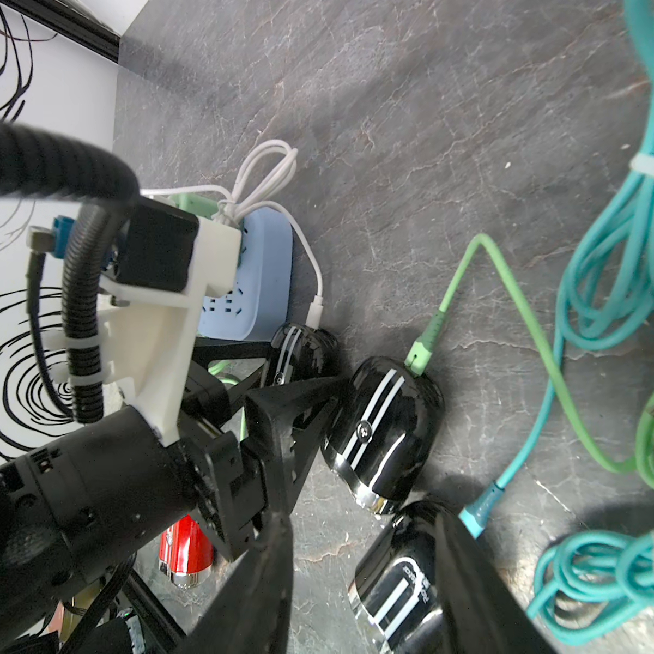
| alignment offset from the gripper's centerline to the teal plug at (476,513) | Right 5 cm, down 6 cm. |
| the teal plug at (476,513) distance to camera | 16 cm. |
